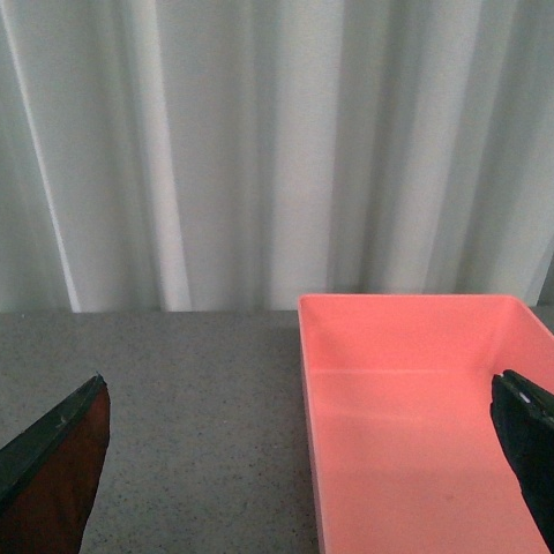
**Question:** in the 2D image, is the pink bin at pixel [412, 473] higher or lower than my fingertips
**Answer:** In the 2D image, the pink bin at pixel [412, 473] appears lower than the fingertips.

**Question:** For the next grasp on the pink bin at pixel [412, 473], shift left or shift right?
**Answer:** Right, no doubt.

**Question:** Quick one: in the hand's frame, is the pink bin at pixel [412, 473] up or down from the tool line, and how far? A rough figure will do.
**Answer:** Go 30 cm down.

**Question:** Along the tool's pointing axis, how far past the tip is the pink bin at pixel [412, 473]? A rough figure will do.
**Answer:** It's 20 cm.

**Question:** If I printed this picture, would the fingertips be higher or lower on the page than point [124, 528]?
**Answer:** The fingertips are higher in the picture.

